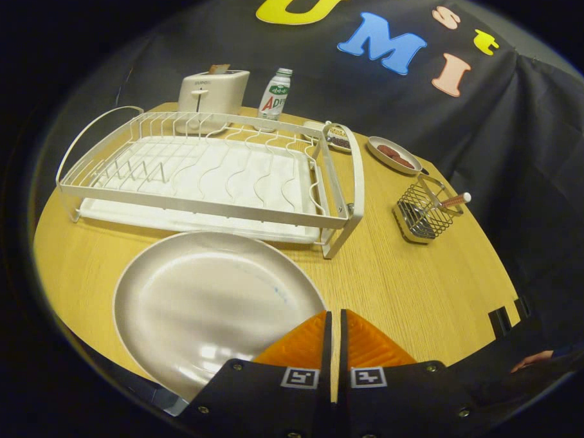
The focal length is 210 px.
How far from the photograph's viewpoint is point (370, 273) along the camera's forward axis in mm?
260

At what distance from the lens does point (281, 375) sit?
0.201 feet

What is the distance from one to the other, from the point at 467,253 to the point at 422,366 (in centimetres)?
43.8

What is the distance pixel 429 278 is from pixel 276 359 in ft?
0.976

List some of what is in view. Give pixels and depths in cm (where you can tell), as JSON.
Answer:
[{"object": "small wire basket", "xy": [422, 216]}, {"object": "small oval dish", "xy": [394, 155]}, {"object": "big pale plate", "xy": [208, 307]}, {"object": "round-edged wooden bench", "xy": [413, 281], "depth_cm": 26.0}, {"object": "cream toaster", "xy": [213, 94], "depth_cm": 31.8}, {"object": "small white bottle", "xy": [275, 94], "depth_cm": 38.5}]

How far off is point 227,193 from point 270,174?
8.7 centimetres

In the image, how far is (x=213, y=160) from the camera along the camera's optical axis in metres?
0.335

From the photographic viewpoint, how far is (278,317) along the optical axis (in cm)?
18.5

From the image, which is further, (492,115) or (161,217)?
(492,115)

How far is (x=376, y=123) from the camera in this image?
744 millimetres

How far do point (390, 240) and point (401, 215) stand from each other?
0.212ft

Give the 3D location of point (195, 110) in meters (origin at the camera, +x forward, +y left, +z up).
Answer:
(0.337, 0.208, 0.244)

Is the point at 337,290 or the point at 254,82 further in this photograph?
the point at 254,82

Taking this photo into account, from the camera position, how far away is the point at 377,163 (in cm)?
52.8

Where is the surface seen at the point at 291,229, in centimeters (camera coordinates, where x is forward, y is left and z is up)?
(26.7, 0.2, -1.6)

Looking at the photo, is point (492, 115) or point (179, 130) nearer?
point (179, 130)

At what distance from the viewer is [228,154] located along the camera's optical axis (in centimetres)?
35.4

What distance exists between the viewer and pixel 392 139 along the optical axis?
2.596 ft
